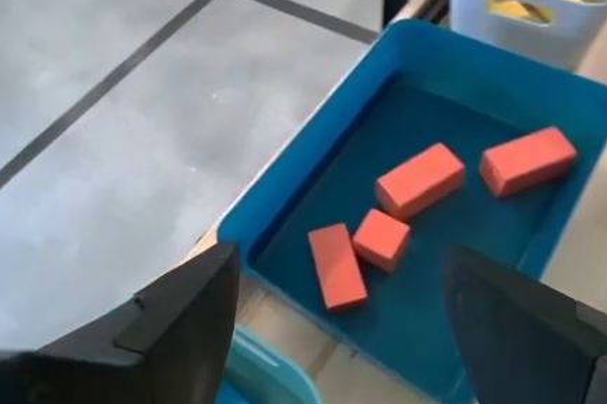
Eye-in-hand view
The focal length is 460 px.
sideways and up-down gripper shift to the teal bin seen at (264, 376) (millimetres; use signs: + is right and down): -39, 170
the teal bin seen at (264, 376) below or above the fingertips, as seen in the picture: below
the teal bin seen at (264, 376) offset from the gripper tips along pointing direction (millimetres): 148
